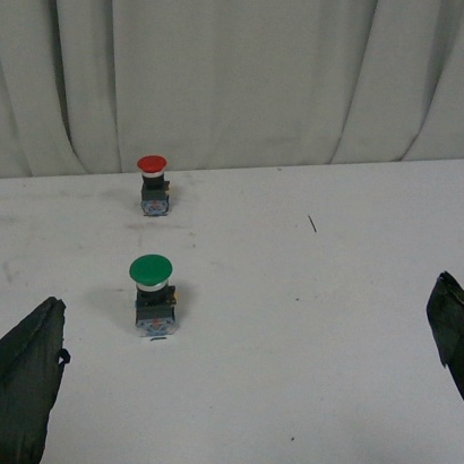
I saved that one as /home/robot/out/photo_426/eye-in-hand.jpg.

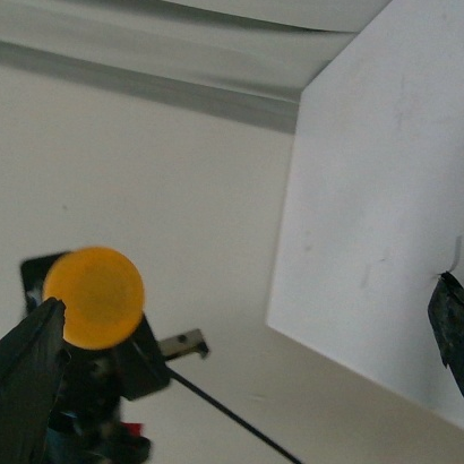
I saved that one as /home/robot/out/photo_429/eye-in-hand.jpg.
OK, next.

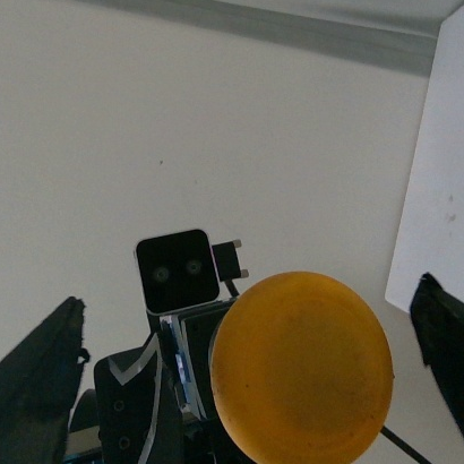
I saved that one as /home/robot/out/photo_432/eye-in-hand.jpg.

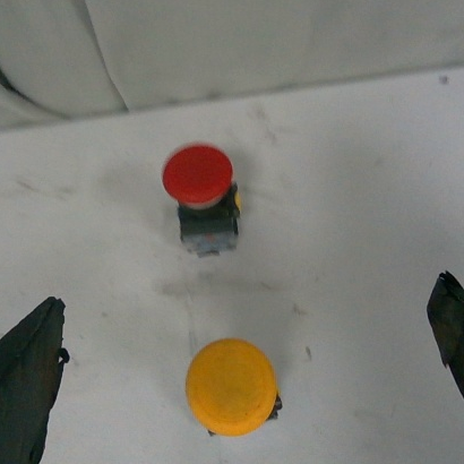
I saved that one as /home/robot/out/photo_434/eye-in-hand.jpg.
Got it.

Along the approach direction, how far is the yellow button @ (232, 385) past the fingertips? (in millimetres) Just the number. 46
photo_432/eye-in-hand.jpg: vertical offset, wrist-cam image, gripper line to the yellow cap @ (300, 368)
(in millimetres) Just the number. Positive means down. 3
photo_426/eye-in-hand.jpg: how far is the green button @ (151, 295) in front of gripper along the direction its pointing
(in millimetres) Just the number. 226
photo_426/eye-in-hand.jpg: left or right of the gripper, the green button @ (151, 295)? left
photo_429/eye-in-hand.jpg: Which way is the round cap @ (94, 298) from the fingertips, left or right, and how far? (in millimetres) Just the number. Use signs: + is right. -48
